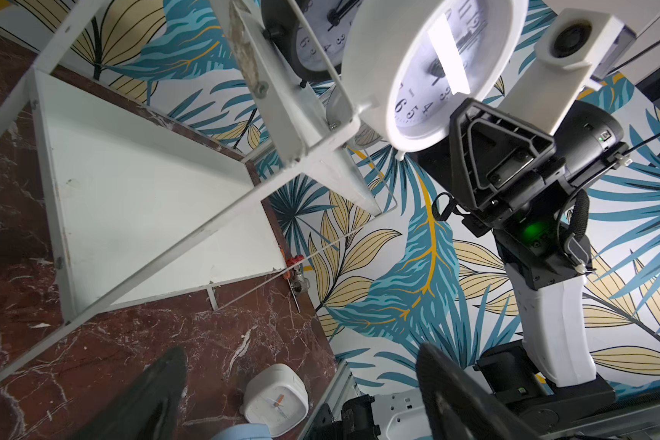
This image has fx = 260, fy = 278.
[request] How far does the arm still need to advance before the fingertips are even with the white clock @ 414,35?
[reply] 6.7 cm or so.
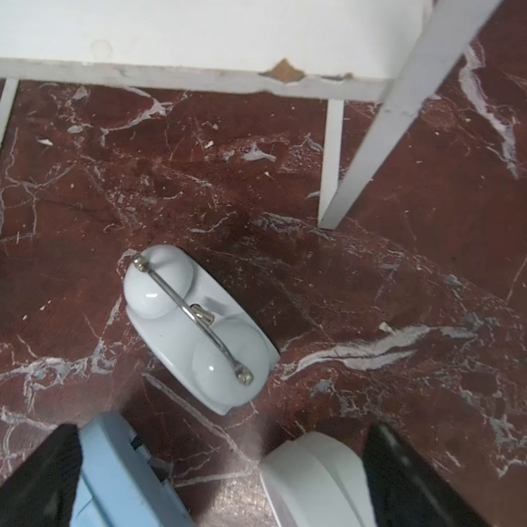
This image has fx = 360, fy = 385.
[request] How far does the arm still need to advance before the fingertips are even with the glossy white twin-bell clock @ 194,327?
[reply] 7.4 cm or so.
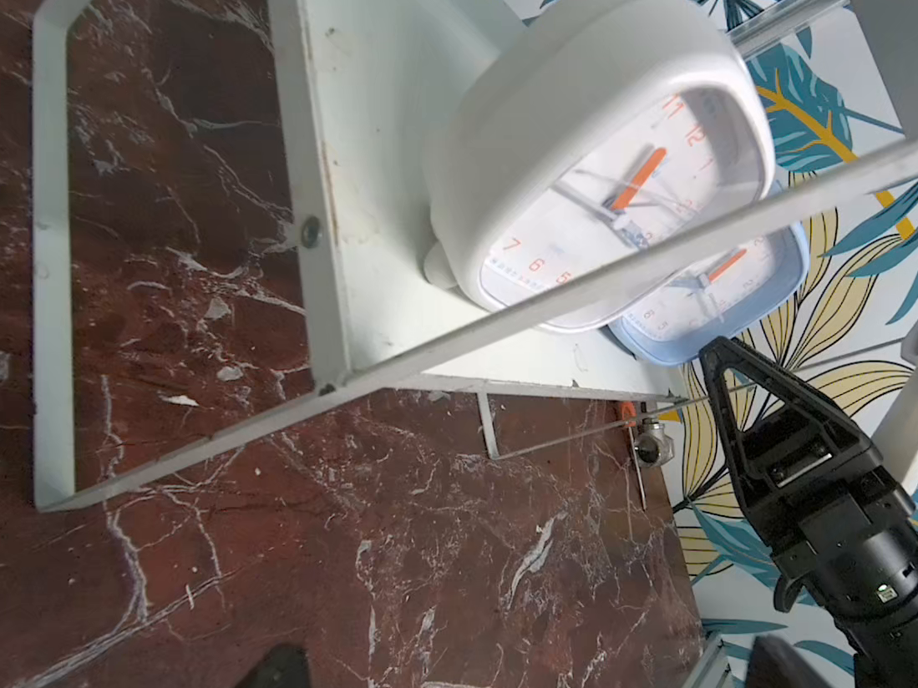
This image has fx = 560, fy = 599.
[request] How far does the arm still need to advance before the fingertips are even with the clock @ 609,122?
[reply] 6.9 cm or so.
